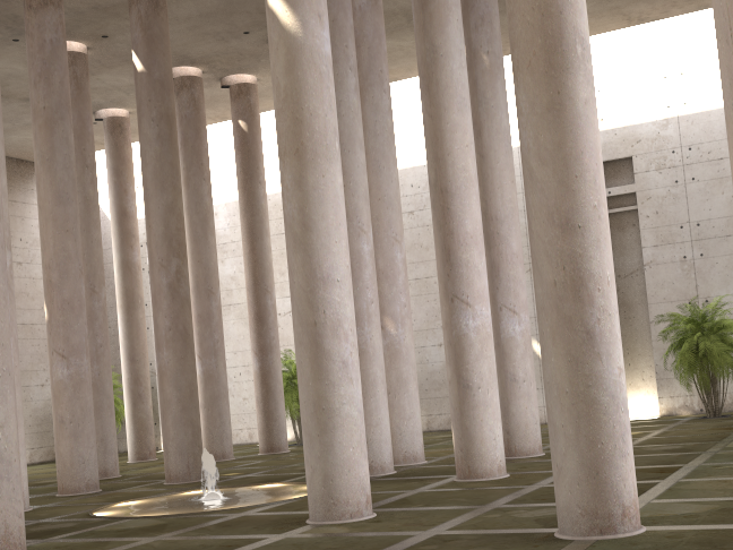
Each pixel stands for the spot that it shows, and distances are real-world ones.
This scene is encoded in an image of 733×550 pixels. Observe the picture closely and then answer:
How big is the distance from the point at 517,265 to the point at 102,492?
9286mm

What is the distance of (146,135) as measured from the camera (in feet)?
68.9

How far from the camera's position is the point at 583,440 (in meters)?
9.42

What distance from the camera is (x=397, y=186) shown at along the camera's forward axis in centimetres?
2029

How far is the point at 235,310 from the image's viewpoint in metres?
34.1

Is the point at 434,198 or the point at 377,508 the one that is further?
the point at 434,198

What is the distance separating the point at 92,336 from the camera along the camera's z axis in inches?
944

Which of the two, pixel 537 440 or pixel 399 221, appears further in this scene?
pixel 399 221

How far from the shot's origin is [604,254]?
31.7 ft

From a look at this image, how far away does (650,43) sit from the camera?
2823 cm

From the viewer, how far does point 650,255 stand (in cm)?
2787

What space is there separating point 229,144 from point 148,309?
655 cm

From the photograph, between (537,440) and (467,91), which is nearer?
(467,91)

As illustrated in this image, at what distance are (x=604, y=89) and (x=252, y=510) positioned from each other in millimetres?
18861

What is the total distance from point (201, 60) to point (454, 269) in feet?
44.6

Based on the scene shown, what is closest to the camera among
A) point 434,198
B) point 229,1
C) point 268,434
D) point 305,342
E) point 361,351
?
point 305,342

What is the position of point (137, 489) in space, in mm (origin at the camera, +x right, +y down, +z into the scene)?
(-4528, 4242, 19817)

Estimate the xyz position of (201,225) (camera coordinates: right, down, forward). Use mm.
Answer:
(-4355, -1293, 26837)

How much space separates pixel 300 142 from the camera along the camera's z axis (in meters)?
12.7

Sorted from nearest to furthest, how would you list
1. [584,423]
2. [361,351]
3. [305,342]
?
[584,423] → [305,342] → [361,351]

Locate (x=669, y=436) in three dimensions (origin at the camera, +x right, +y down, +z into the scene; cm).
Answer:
(629, 335, 2053)

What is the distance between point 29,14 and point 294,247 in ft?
37.4

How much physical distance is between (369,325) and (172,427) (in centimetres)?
502
